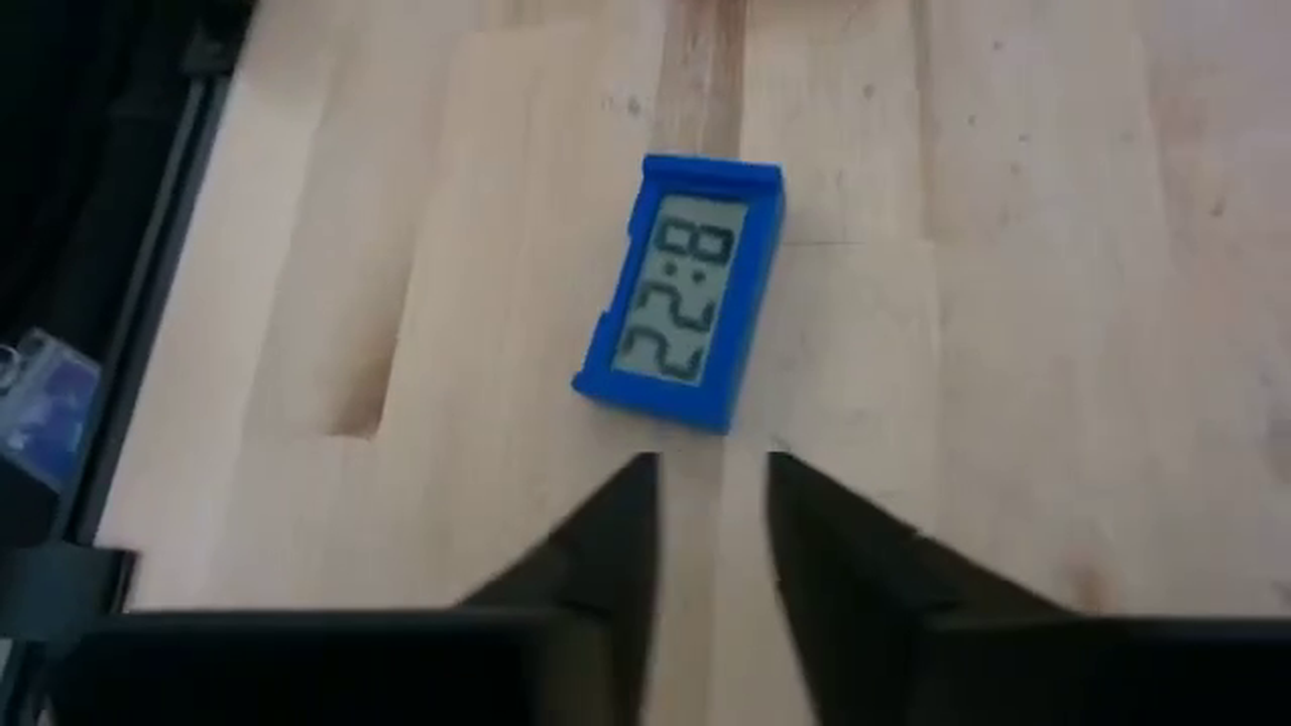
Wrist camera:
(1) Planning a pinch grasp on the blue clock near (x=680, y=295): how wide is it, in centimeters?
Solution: 3.4
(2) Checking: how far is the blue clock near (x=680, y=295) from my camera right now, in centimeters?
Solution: 15.4
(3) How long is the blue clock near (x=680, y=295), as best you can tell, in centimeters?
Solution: 6.3
